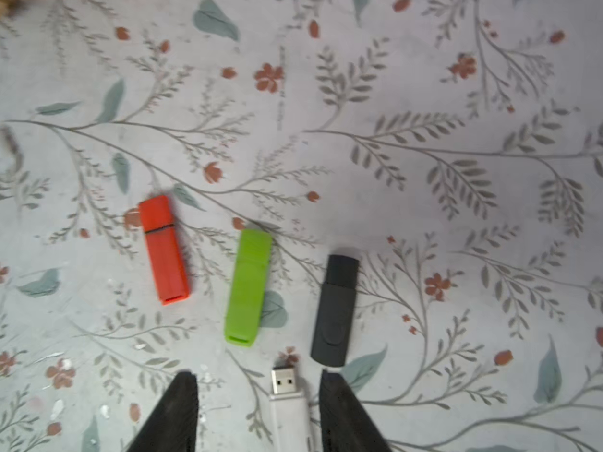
Query: If the end effector travels 3 cm straight along where it's pointed, does it stop short of the white usb drive located at (293, 422)? Answer yes or no.
Result: Yes
Query: the red drive located at (165, 251) less than 7 cm from the end effector fingertips
Answer yes or no.
Result: No
Query: left/right + up/down from the tool axis to the white usb drive located at (293, 422)
Result: Right: 1.8 cm, then down: 8.2 cm
